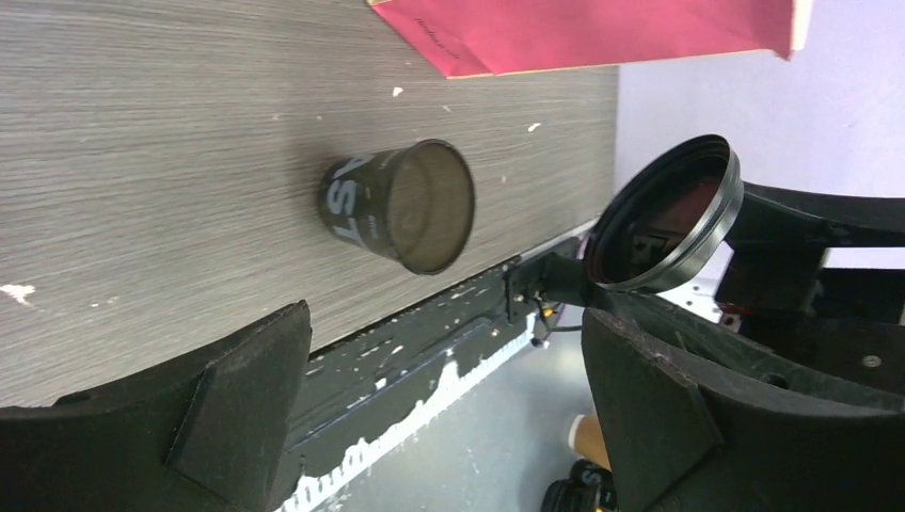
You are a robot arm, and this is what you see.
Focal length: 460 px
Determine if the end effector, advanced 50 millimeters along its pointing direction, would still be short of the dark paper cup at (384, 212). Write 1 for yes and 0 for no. 1
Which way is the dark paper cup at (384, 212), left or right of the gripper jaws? Left, judging by the image.
